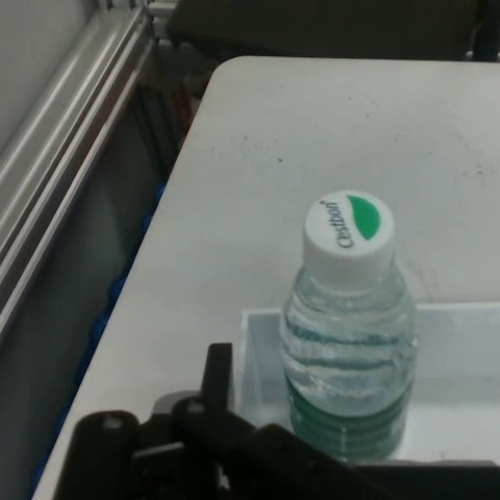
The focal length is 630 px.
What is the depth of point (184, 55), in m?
0.798
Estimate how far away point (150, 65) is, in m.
0.789
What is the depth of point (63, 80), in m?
0.698
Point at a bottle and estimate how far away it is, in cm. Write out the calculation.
Pixel: (350, 331)
Edges: (279, 331), (414, 322)
Size in pixels = sqrt((414 - 279)^2 + (331 - 322)^2) = 135 px
Physical size: about 5.6 cm
Depth = focal length * physical size / size in pixels = 630 * 5.6 / 135 = 26.1 cm
